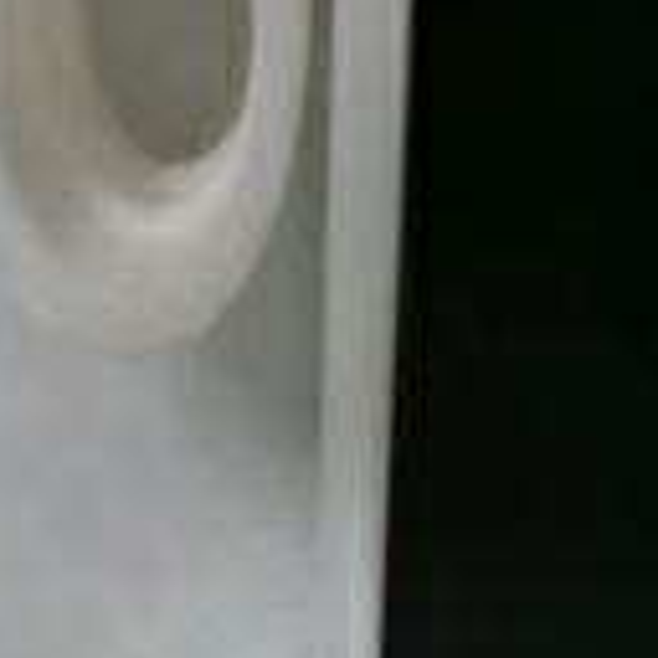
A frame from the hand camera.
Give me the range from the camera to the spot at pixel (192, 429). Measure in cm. Approximately 11.3 centimetres
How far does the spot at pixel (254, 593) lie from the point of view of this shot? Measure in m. Approximately 0.118 metres
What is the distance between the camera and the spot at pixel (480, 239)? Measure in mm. Approximately 101 millimetres
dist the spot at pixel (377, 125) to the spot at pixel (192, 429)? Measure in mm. Approximately 35 millimetres
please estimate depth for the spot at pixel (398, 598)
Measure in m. Approximately 0.117 metres
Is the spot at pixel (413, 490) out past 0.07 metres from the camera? Yep
